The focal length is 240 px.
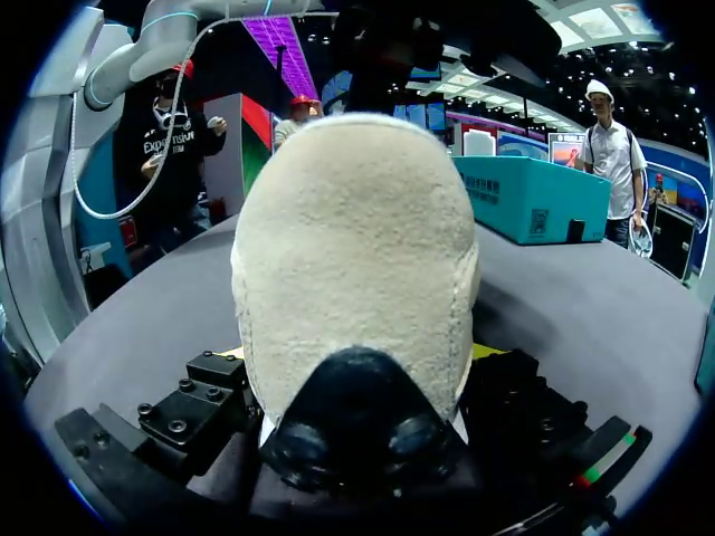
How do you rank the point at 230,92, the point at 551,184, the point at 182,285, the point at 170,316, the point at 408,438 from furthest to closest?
the point at 230,92 → the point at 551,184 → the point at 182,285 → the point at 170,316 → the point at 408,438

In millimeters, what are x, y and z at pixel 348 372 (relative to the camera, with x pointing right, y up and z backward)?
(-3, -27, -50)

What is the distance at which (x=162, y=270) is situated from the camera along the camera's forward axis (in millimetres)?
259

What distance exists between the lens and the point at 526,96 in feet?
14.572

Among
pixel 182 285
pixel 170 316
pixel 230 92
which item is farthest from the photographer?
pixel 230 92

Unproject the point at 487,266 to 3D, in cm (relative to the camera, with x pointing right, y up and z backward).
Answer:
(14.9, -1.1, -25.5)

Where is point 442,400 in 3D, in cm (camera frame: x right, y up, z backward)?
(2.3, -4.2, -5.7)

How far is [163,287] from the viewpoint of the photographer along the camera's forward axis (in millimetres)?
214

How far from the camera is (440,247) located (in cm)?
6.0

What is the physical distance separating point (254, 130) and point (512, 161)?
18.111 feet

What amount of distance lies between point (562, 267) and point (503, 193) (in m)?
0.170

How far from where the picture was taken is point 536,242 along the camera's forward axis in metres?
0.315

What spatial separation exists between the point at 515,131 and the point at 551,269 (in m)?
7.948

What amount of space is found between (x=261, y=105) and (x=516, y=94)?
694.6 centimetres

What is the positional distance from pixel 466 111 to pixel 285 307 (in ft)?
24.884

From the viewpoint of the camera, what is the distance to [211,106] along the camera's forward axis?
3563mm

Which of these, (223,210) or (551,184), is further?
(223,210)

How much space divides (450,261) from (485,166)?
43.6 cm

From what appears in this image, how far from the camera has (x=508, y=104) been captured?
5.032 m

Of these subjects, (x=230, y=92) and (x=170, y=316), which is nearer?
(x=170, y=316)

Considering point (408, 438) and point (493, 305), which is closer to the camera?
point (408, 438)

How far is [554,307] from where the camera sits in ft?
0.540

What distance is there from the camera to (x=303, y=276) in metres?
0.057
